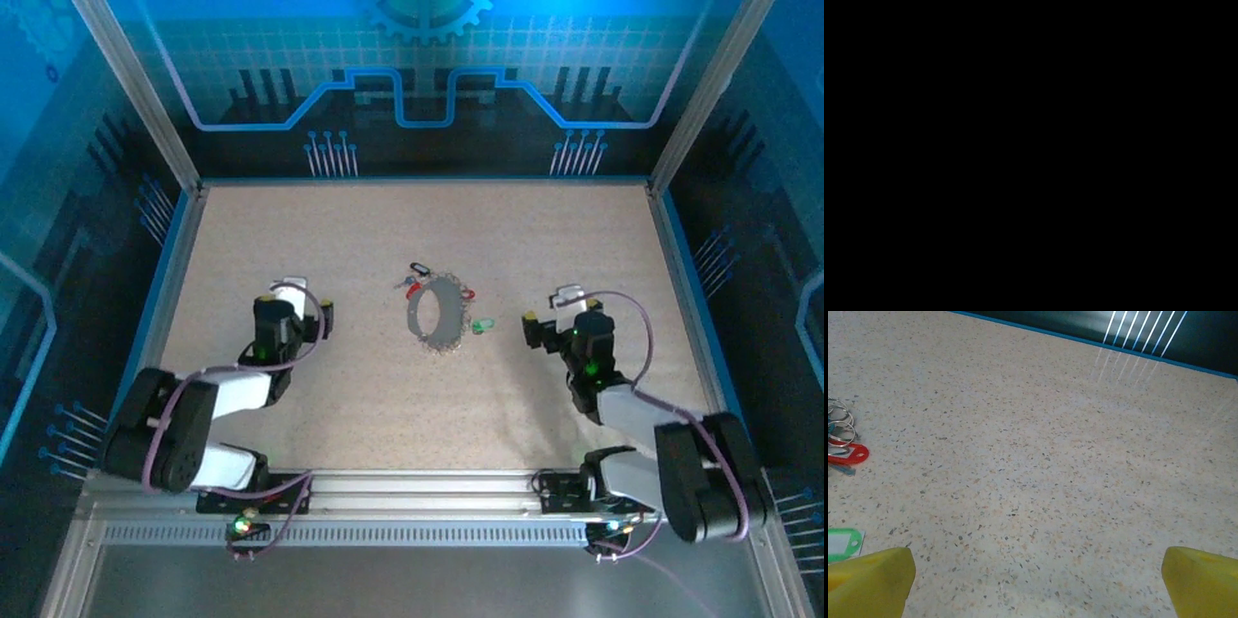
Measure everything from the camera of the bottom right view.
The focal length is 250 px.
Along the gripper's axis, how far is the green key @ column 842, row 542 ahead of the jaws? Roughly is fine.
about 6 centimeters
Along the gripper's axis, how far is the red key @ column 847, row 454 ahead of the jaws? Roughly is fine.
about 12 centimeters
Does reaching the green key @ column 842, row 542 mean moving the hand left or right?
left
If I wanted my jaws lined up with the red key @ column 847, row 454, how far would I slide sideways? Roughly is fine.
left by 16 centimeters
